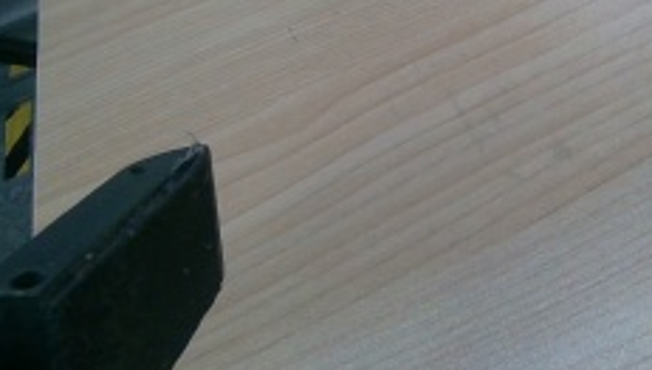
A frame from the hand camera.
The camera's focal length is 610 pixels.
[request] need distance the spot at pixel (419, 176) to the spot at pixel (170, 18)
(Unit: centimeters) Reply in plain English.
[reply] As the crow flies, the spot at pixel (419, 176) to the spot at pixel (170, 18) is 14cm.
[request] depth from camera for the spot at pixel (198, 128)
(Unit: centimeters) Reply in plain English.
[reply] From the viewpoint of this photo, the spot at pixel (198, 128) is 23cm away.
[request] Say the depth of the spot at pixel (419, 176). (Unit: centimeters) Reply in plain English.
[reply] The spot at pixel (419, 176) is at a depth of 19cm.
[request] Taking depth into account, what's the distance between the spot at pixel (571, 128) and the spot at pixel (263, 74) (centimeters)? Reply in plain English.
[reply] The Euclidean distance from the spot at pixel (571, 128) to the spot at pixel (263, 74) measures 12cm.
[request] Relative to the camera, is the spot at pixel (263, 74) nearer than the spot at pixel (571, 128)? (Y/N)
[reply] N.
